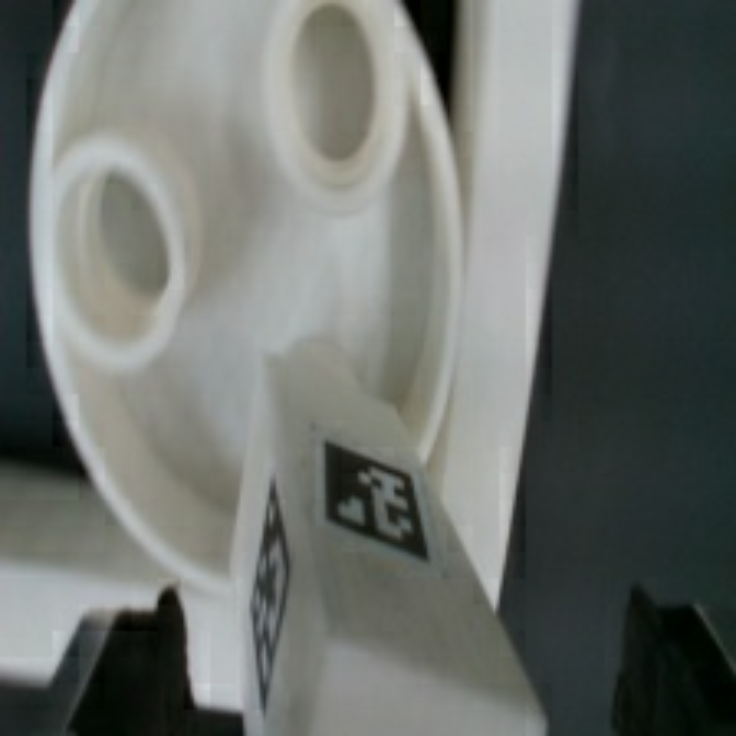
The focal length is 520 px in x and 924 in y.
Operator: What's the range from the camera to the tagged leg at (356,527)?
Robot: 97 millimetres.
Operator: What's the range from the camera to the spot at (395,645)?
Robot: 80 millimetres.
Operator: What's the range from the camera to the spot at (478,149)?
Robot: 123 millimetres.
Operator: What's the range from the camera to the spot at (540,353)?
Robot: 166 millimetres.
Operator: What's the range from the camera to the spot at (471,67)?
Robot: 121 millimetres.
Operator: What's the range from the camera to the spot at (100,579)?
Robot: 149 millimetres.
